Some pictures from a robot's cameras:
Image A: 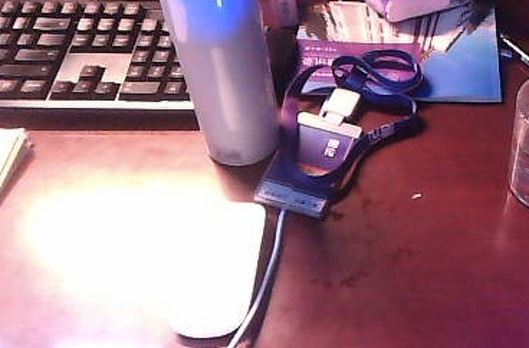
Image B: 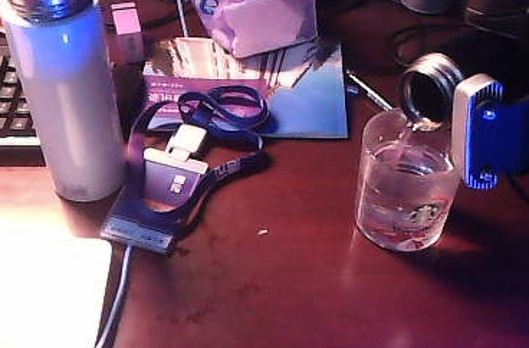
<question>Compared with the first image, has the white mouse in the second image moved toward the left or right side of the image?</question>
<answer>left</answer>
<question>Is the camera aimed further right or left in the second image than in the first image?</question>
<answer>right</answer>
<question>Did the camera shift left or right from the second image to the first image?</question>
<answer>left</answer>
